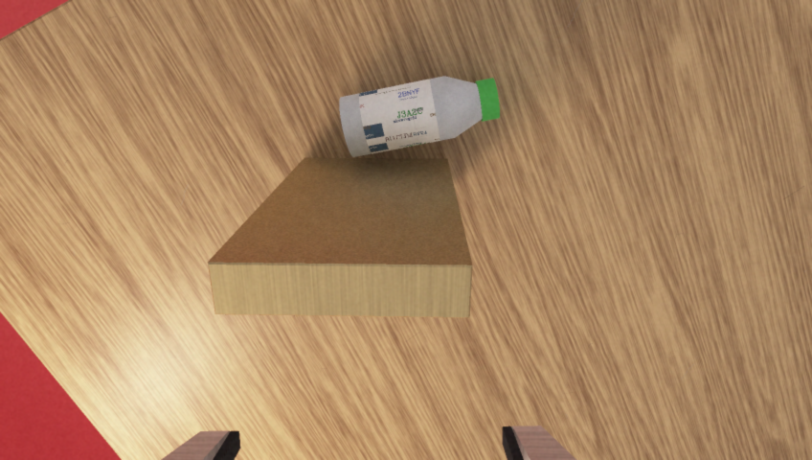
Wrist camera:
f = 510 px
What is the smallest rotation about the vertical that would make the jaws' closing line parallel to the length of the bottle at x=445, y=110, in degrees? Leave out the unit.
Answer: 10
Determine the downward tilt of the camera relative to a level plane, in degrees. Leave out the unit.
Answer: 69
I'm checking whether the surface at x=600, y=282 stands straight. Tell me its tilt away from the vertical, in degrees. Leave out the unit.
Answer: 90
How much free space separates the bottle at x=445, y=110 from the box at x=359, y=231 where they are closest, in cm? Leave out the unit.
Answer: 0.6
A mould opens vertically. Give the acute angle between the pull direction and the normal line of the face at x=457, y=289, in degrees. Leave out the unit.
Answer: 0
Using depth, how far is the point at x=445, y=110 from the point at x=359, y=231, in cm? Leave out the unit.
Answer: 14.1
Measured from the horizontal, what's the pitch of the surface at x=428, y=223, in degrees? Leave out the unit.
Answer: 90
